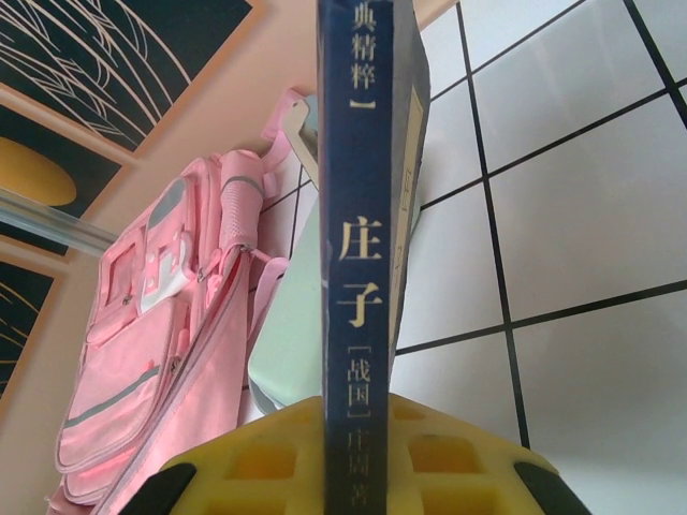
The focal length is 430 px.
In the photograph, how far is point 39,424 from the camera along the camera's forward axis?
25.93 inches

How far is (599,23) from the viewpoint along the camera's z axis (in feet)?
0.824

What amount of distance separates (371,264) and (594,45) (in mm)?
273

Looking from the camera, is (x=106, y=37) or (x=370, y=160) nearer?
(x=370, y=160)

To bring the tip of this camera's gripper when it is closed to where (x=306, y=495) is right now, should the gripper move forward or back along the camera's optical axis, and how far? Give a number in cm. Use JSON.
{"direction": "back", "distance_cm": 3.6}

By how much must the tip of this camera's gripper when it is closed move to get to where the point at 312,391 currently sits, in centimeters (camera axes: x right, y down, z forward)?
(-2.0, 4.2, 15.8)

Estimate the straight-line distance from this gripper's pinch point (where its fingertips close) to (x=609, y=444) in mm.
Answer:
136

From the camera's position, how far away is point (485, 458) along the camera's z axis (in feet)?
0.219

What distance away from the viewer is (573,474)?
173mm

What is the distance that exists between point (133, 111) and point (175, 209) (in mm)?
156

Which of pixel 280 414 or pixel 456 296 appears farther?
pixel 456 296

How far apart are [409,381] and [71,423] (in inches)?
16.96

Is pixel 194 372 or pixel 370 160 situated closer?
pixel 370 160

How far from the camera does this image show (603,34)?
0.246 metres

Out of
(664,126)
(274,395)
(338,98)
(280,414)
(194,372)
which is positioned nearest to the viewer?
(338,98)

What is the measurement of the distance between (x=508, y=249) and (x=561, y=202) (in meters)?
0.037

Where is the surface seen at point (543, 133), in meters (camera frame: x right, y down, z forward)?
(0.119, -0.076, 0.250)

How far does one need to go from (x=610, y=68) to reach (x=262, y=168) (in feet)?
1.091

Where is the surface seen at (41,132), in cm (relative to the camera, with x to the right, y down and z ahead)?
(-42.6, -18.3, 59.2)

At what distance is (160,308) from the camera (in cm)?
43.4

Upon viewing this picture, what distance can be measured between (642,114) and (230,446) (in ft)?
0.800

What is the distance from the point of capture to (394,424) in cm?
7.5

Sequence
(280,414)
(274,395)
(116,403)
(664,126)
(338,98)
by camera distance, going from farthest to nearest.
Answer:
(116,403) > (274,395) > (664,126) > (280,414) > (338,98)

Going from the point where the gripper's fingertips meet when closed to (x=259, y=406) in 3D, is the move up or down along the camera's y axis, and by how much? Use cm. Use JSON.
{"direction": "down", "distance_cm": 6.7}

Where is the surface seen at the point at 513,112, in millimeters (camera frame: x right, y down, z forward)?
(110, -97, 273)

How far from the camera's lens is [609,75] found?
0.233m

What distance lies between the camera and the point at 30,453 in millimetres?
640
